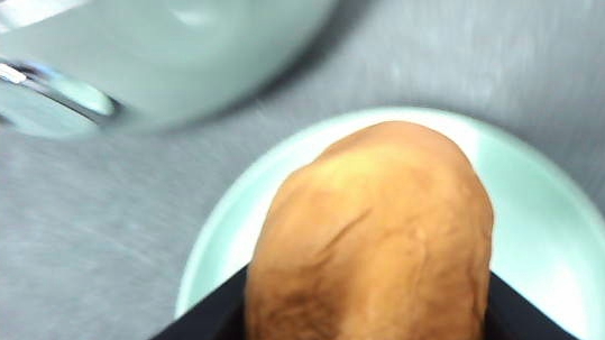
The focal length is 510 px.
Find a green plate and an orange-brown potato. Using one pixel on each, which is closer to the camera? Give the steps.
Green plate: pixel (556, 250), depth ≈ 23.5 cm
Orange-brown potato: pixel (366, 287), depth ≈ 8.5 cm
Depths: 8.5 < 23.5
Closer: orange-brown potato
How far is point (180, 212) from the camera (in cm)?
27.7
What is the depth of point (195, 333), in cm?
8.7
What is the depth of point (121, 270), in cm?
27.4
